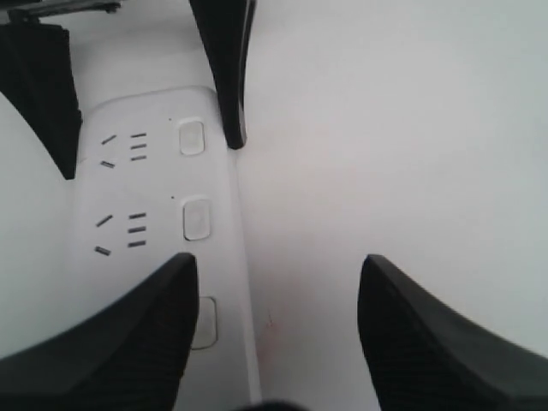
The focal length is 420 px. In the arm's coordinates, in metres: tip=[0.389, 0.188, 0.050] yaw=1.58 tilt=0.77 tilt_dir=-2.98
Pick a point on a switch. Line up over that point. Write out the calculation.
Switch: at (191, 132)
Where the gripper would land: (295, 326)
Offset right in the picture ≈ -0.046 m
Offset up in the picture ≈ 0.085 m
Picture right, in the arm's axes = (cos(yaw), sin(yaw)) = (cos(1.58), sin(1.58)) = (-0.009, 1.000)
Picture up, in the arm's axes = (-sin(yaw), cos(yaw)) = (-1.000, -0.009)
Move = offset right * picture right + offset up * picture up = -0.046 * (-0.009, 1.000) + 0.085 * (-1.000, -0.009) = (-0.085, -0.047) m
Goal = tip + move = (0.389, 0.188) + (-0.085, -0.047) = (0.304, 0.141) m
Length of the move = sqrt((-0.085)^2 + (-0.047)^2) = 0.097 m
Lined up before moving (within 0.02 m)? 0.097 >= 0.02, so no
